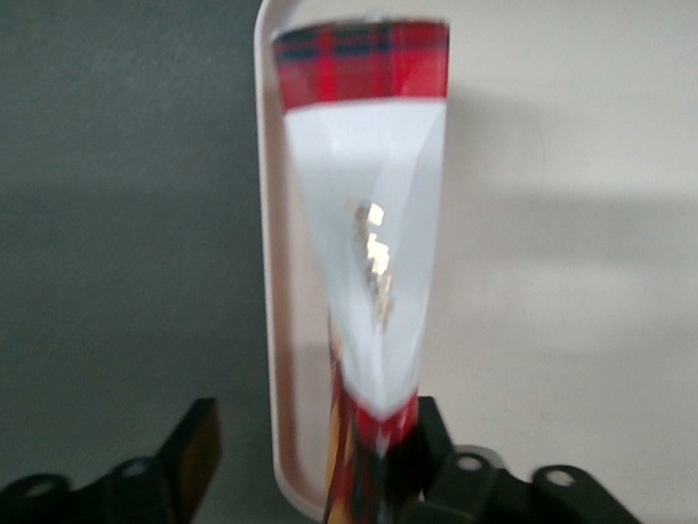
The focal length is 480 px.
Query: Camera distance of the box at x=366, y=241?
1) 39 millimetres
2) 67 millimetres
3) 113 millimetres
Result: 3
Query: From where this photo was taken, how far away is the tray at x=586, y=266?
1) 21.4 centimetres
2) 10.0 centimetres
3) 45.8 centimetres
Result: 1
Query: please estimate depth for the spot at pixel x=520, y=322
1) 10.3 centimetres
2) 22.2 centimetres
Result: 2
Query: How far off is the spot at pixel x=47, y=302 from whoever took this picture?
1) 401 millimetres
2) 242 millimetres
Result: 2
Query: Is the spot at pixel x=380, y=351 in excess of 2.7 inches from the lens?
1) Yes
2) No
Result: 1
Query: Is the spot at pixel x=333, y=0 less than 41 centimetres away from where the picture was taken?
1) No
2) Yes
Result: 2
